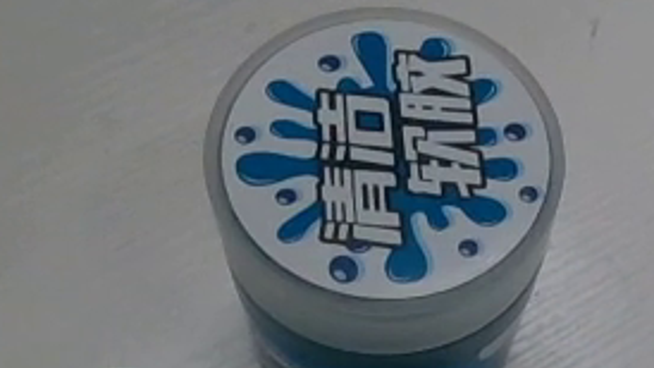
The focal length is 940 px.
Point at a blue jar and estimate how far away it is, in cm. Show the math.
Location: (383, 149)
Endpoints: (230, 260), (561, 168)
Span in the image = √((561 − 230)² + (260 − 168)²) = 344 px
True span ≈ 6.0 cm
Distance = focal length × true span / span in the image = 940 × 6.0 / 344 = 16.4 cm
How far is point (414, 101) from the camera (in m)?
0.168
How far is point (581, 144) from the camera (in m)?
0.251
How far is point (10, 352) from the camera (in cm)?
21.3
